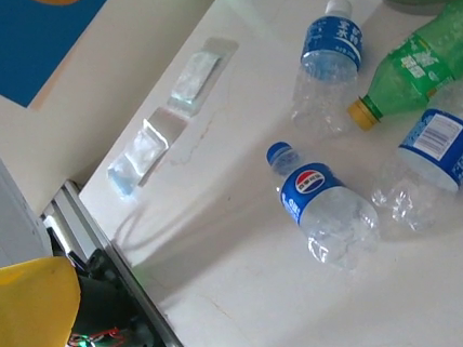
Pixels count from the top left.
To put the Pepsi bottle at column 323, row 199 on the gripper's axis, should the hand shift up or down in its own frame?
Move down.

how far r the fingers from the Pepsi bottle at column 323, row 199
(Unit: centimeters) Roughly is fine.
Close to 26 cm.

